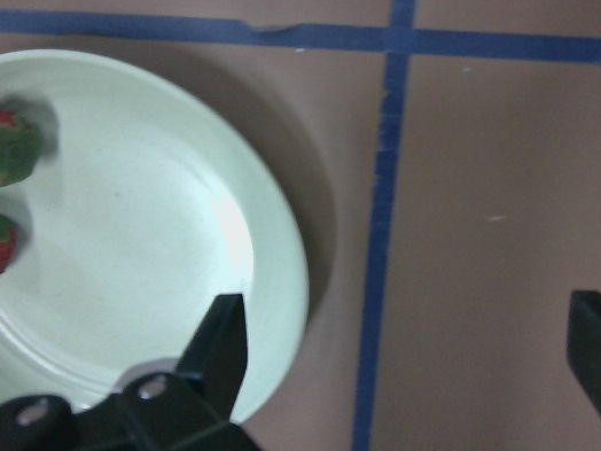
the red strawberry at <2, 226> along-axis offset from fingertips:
7.5 centimetres
